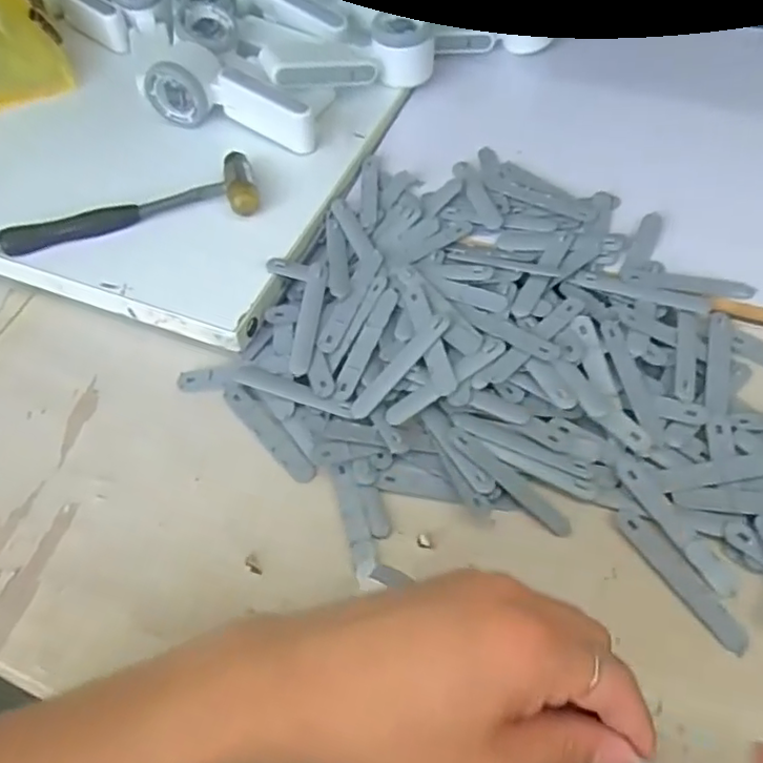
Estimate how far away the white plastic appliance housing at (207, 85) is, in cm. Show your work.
Edges: (135, 71), (313, 114)
True size: about 16.7 cm
Size in the image = sqrt((313 - 135)^2 + (114 - 71)^2) = 183 px
Focal length: about 650 px
Distance = focal length * true size / size in the image = 650 * 16.7 / 183 = 59.3 cm
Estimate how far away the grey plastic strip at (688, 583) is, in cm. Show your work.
Edges: (621, 510), (745, 651)
True size: about 11.3 cm
Size in the image = sqrt((745 - 621)^2 + (651 - 510)^2) = 188 px
Distance = focal length * true size / size in the image = 650 * 11.3 / 188 = 39.1 cm
